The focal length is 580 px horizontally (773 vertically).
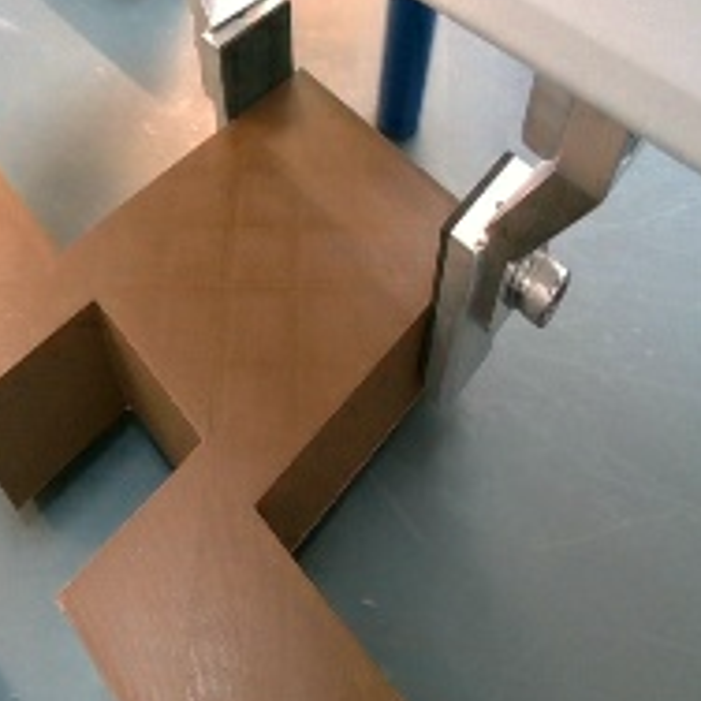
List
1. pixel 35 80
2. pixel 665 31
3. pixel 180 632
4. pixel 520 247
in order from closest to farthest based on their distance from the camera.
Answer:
pixel 665 31 → pixel 180 632 → pixel 520 247 → pixel 35 80

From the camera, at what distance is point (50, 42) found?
20.5cm

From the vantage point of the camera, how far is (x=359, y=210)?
0.455ft

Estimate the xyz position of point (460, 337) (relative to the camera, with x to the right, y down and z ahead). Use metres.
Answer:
(0.023, -0.002, 0.126)

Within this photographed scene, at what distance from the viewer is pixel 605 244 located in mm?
182

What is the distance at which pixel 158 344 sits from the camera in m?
0.12

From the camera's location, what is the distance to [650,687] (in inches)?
4.91

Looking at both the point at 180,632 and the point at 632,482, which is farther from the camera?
the point at 632,482

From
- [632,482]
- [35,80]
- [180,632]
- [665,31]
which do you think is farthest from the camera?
[35,80]

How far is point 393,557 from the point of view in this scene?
5.24 inches

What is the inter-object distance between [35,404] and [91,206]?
0.07 meters

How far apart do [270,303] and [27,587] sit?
7.1cm

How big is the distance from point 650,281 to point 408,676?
115 millimetres

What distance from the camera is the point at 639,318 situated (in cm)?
17.0

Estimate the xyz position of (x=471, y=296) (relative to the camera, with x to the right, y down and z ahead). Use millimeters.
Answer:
(24, -8, 118)

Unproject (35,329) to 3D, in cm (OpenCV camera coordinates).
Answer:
(-6.5, -0.3, 11.7)

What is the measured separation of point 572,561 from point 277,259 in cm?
8.6

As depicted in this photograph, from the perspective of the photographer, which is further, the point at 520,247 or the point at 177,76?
the point at 177,76

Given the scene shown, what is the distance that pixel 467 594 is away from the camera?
0.13 meters

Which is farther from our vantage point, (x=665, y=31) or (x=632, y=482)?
(x=632, y=482)

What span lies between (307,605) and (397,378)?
5.0 centimetres

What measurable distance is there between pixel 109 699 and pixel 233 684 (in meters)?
0.04

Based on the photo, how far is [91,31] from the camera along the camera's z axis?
0.21 meters
